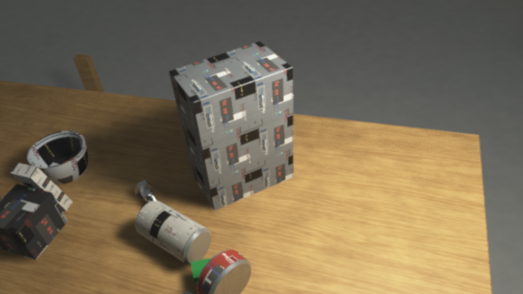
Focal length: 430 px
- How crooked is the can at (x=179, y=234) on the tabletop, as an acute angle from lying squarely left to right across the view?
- 35°
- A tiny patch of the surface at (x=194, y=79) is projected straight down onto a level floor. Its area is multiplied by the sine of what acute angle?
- 90°
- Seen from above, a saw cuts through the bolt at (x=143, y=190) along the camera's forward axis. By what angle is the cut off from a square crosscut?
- 58°
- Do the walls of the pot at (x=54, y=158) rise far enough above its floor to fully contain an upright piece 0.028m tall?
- yes
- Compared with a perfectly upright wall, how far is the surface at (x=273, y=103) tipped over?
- 0°
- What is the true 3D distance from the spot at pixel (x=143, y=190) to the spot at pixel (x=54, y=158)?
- 0.259m
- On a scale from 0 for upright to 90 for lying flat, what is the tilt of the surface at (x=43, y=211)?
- 0°
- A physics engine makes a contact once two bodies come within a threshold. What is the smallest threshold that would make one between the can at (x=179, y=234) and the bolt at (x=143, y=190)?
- 0.015m
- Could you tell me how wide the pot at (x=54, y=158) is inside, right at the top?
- 0.110m
